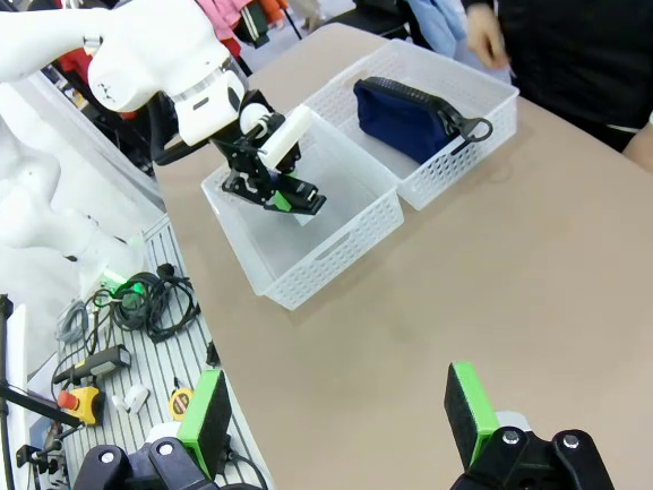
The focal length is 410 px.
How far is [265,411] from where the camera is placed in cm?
46.8

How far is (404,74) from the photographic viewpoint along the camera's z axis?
0.698 metres

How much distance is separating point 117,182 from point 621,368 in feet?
6.988

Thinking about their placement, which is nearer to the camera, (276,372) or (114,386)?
(276,372)

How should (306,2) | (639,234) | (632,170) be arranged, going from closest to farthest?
(639,234), (632,170), (306,2)

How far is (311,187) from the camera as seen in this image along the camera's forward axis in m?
0.546

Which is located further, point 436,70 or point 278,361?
point 436,70

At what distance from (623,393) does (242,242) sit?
0.516 meters

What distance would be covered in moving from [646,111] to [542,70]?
191 millimetres

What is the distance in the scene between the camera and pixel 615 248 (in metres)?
0.384

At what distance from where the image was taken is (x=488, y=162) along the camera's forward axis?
0.526 meters

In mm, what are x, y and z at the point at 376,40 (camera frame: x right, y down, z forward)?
(110, -458, 838)

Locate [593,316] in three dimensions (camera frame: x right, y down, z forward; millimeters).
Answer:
(278, 72, 361)

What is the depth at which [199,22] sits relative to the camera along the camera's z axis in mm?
378

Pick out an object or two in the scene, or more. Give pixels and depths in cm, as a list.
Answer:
- zip pouch (405, 114): 54.3 cm

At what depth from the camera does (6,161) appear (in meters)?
0.639

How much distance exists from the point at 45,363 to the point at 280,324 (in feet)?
6.967

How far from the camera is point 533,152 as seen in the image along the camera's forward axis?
0.502 meters
